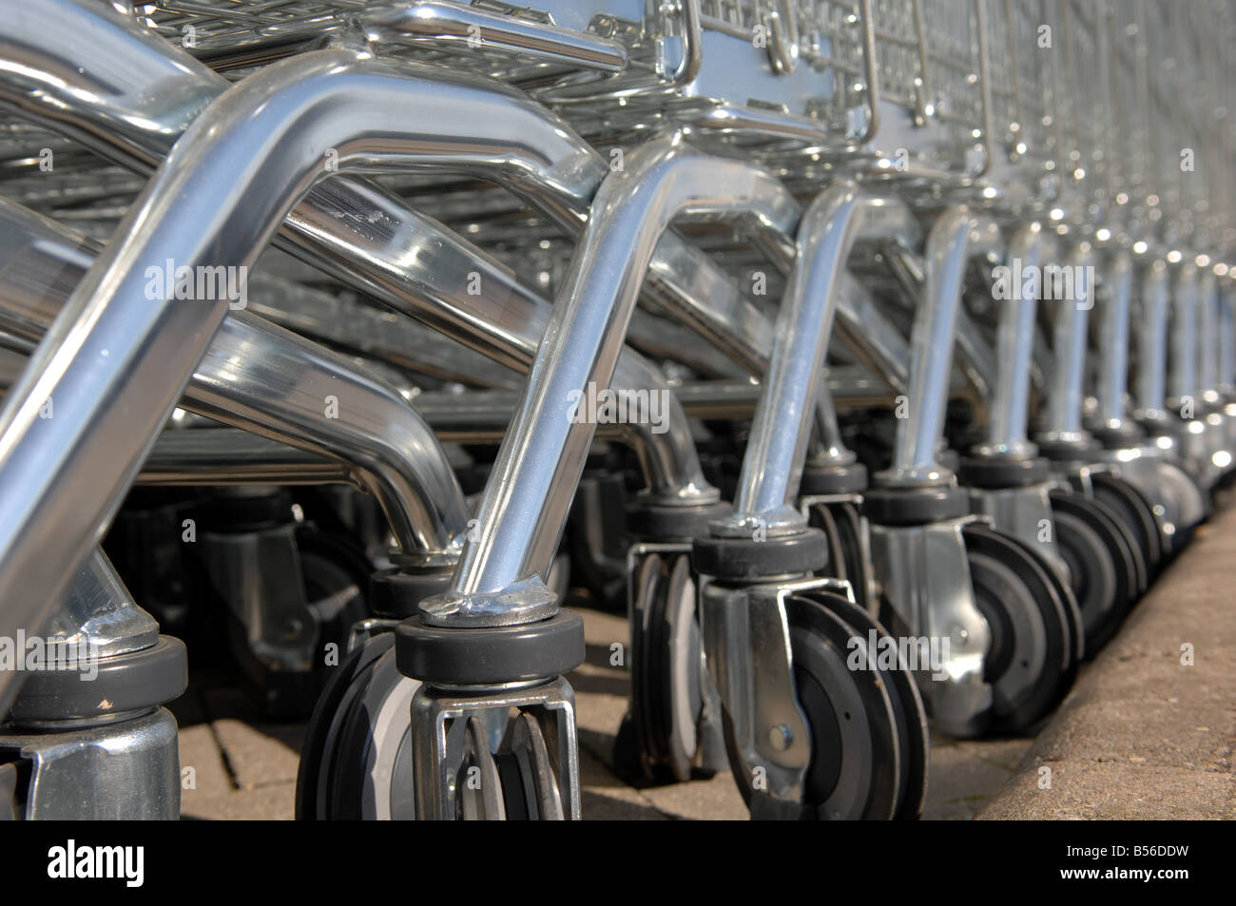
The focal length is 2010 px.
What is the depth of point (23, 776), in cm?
66.1
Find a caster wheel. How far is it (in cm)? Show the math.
Location: (382, 752)
Endpoints: (308, 729), (557, 786)
Apparent size = sqrt((557 - 308)^2 + (786 - 729)^2) = 255 px
True size: about 10.1 cm
Depth = focal length * true size / apparent size = 2010 * 10.1 / 255 = 79.6 cm
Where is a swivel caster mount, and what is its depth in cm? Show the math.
Location: (808, 687)
Endpoints: (732, 539), (876, 819)
Apparent size = sqrt((876 - 732)^2 + (819 - 539)^2) = 315 px
True size: about 13.5 cm
Depth = focal length * true size / apparent size = 2010 * 13.5 / 315 = 86.1 cm
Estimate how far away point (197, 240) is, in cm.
63.2
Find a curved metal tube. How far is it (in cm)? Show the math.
Location: (581, 375)
Endpoints: (466, 620), (685, 144)
Apparent size = sqrt((685 - 466)^2 + (620 - 144)^2) = 524 px
True size: about 19.5 cm
Depth = focal length * true size / apparent size = 2010 * 19.5 / 524 = 74.8 cm
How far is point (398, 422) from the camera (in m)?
0.81
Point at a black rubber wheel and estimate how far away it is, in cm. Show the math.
Location: (664, 678)
Endpoints: (662, 781), (666, 556)
Apparent size = sqrt((666 - 662)^2 + (781 - 556)^2) = 225 px
True size: about 11.1 cm
Depth = focal length * true size / apparent size = 2010 * 11.1 / 225 = 99.2 cm
